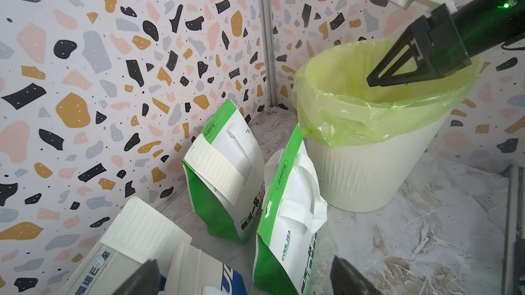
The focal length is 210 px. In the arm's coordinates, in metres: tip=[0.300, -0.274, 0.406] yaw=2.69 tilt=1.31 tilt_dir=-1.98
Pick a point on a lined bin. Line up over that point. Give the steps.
Lined bin: at (369, 172)
Spot straight below the gripper: below the picture
Offset right in the picture ≈ 0.197 m
Offset up in the picture ≈ 0.226 m
Picture right, in the arm's axes = (cos(yaw), sin(yaw)) = (cos(2.69), sin(2.69)) = (-0.900, 0.436)
Picture up, in the arm's axes = (-sin(yaw), cos(yaw)) = (-0.436, -0.900)
Move = offset right × picture right + offset up × picture up = 0.197 × (-0.900, 0.436) + 0.226 × (-0.436, -0.900) = (-0.276, -0.118) m
New position = tip + move = (0.300, -0.274) + (-0.276, -0.118) = (0.024, -0.392) m
Length of the move = √((-0.276)² + (-0.118)²) = 0.300 m
Lined up to begin with (within 0.02 m)? 0.300 ≥ 0.02, so no
